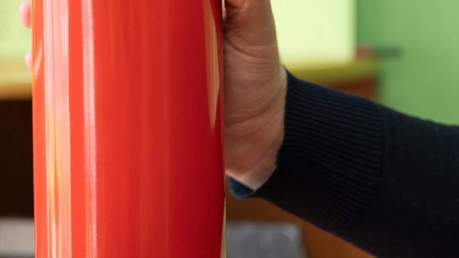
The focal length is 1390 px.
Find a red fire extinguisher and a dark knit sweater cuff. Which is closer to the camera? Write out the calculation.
Red fire extinguisher: at (124, 100), depth ≈ 82.8 cm
Dark knit sweater cuff: at (326, 156), depth ≈ 100.6 cm
Comparison: 82.8 < 100.6
Answer: red fire extinguisher
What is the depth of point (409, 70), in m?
1.574
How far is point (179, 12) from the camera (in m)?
0.838
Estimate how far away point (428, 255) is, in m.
1.010
